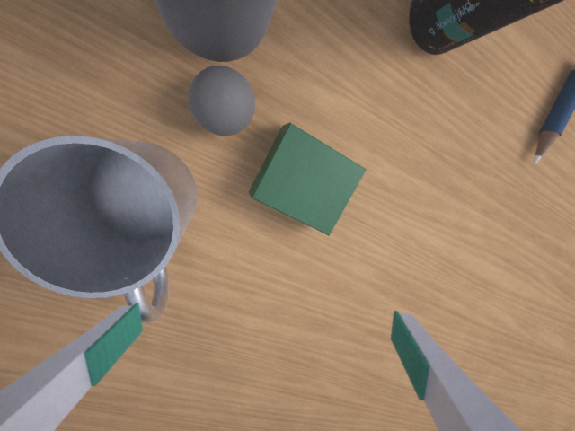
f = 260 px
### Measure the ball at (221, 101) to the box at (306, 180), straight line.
Approx. 0.077 m.

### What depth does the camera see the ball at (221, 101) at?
Approx. 0.156 m.

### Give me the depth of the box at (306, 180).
Approx. 0.193 m.

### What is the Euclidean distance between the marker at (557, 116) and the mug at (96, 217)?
Approx. 0.408 m.

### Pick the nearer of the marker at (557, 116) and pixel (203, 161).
Pixel (203, 161).

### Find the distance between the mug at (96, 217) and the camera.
Approx. 0.190 m.

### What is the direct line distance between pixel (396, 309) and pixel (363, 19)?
Approx. 0.267 m.

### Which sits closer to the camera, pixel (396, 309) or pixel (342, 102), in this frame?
Pixel (342, 102).

